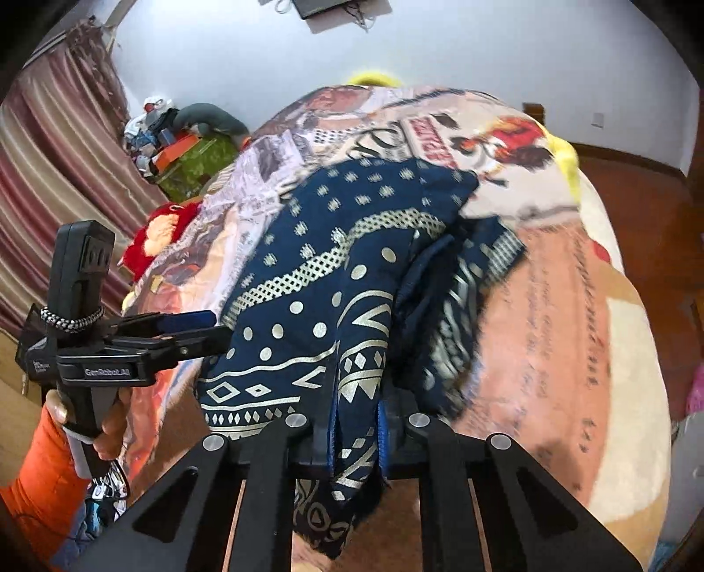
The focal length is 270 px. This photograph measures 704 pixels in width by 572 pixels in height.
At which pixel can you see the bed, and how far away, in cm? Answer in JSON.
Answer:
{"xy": [550, 330], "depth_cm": 15.2}

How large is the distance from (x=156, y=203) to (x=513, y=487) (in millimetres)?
2080

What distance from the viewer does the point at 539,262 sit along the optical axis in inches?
7.18

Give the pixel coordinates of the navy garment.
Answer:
(335, 273)

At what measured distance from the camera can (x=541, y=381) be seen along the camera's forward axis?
0.454 feet

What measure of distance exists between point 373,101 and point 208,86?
141.8cm

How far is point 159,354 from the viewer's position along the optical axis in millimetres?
119

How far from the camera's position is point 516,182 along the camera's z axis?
0.876ft

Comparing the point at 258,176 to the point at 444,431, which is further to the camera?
the point at 258,176

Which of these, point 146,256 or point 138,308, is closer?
point 138,308

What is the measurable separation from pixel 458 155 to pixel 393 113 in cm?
26.7

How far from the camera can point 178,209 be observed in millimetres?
659

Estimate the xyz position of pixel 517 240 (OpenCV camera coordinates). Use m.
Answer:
(0.128, -0.044, 0.182)

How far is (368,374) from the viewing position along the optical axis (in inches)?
3.86

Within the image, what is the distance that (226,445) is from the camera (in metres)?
0.064

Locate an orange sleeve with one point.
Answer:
(43, 462)

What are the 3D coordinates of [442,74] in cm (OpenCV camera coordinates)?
(43.1, -109.6, 94.2)

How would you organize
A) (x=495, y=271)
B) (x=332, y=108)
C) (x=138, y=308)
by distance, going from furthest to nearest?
(x=332, y=108), (x=138, y=308), (x=495, y=271)

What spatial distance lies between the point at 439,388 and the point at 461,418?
0.096 feet

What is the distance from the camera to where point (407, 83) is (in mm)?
1041
